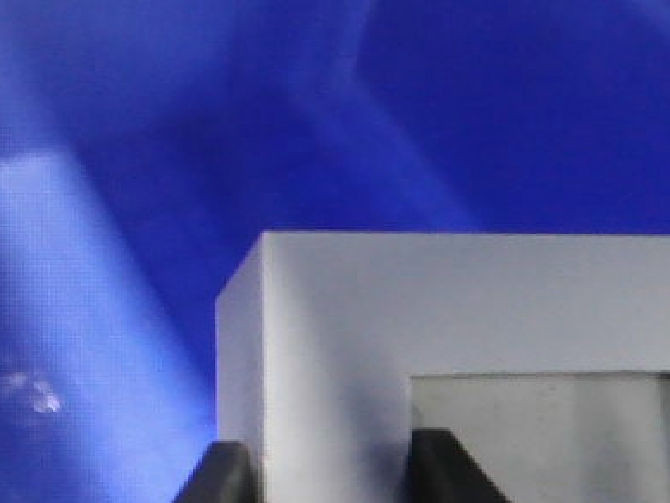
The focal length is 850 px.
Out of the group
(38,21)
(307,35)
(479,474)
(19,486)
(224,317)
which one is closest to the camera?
(479,474)

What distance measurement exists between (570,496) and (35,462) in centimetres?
28.0

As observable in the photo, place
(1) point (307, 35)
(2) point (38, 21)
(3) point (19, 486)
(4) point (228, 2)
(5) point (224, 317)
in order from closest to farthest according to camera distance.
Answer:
(5) point (224, 317)
(3) point (19, 486)
(2) point (38, 21)
(4) point (228, 2)
(1) point (307, 35)

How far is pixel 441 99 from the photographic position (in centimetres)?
47.3

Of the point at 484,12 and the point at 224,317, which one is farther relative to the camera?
the point at 484,12

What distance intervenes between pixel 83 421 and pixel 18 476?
1.37 inches

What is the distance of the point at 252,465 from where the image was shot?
0.387 ft

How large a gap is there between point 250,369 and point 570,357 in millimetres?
47

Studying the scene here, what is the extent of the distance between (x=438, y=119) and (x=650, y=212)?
0.145m

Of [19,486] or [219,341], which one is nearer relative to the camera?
[219,341]

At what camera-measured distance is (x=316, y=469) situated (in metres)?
0.111

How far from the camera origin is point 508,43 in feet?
1.370

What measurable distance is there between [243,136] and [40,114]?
0.113 meters

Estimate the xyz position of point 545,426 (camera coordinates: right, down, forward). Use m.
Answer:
(0.033, 0.027, 0.133)

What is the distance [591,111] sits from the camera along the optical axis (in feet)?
1.267

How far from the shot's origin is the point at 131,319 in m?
0.406

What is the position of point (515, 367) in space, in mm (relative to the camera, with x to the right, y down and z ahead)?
(26, 17, 121)

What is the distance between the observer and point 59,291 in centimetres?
40.8

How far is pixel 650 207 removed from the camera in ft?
1.228

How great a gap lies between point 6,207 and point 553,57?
278mm

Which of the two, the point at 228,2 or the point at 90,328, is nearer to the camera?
the point at 90,328

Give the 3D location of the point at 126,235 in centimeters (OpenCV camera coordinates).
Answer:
(-10.8, -0.8, 43.6)

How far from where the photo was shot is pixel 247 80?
49.7cm
